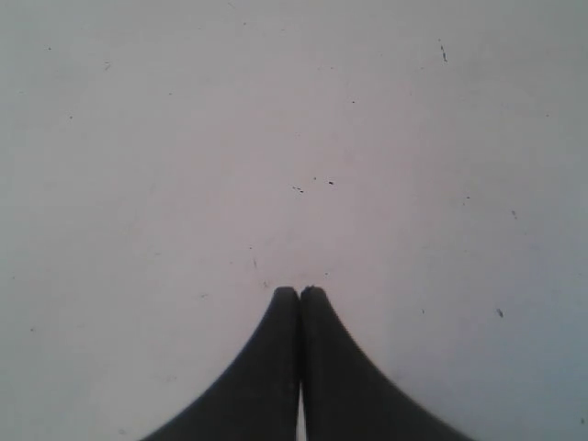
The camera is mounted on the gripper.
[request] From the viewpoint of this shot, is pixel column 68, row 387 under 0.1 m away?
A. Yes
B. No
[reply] B
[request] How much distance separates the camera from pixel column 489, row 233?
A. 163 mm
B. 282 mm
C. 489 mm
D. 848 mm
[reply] B
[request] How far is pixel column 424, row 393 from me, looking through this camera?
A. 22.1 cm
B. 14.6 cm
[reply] A
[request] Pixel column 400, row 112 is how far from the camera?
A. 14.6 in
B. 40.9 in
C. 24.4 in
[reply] A
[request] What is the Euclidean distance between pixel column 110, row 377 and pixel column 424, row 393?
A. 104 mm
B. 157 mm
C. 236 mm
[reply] B
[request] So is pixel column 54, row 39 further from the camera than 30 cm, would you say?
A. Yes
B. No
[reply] A
